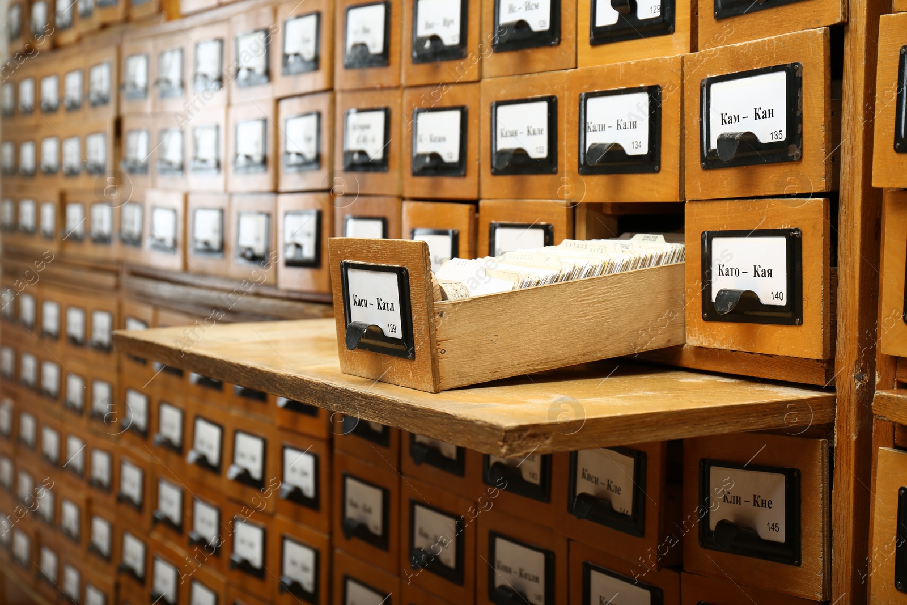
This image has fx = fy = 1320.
1. The wooden shelf at (489, 405) is how far from the white paper label at (751, 267)?
0.35 metres
2. how long is the thing, the white paper label at (751, 267)
0.08 metres
3. At what distance from the camera does the white paper label at (751, 267) appear?
1.37 metres
4. Along the viewing direction, how far away is the wooden shelf at (489, 405)?
1.19 metres
